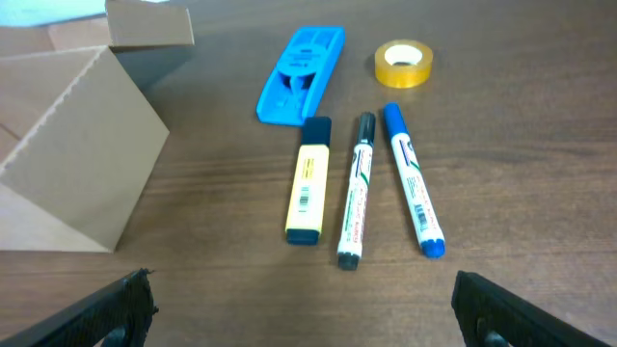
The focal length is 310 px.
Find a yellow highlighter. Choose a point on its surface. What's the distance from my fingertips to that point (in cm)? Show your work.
Where the fingertips would meet: pixel (305, 287), depth ≈ 9.5 cm
Yellow highlighter: pixel (305, 213), depth ≈ 22.2 cm
Forward = object depth - fingertip depth = 22.2 - 9.5 = 12.7 cm
Right of the fingertips ≈ 0.0 cm
Down from the fingertips ≈ -0.6 cm
Distance = √(forward² + right² + down²) = √(12.7² + 0.0² + (-0.6)²) = 12.7 cm
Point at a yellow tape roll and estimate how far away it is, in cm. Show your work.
Position in the image: (403, 57)
Edges: (375, 64), (431, 64)
Apparent span = 431 - 375 = 56 px
Physical span ≈ 5.3 cm
Distance from the camera = focal length · physical span / apparent span = 310 · 5.3 / 56 = 29.3 cm
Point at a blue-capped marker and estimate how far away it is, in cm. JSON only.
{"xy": [429, 234], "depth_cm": 20.2}
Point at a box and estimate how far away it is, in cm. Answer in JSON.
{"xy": [84, 131], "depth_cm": 22.6}
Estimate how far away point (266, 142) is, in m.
0.30
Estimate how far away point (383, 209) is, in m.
0.23
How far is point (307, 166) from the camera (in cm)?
24.7
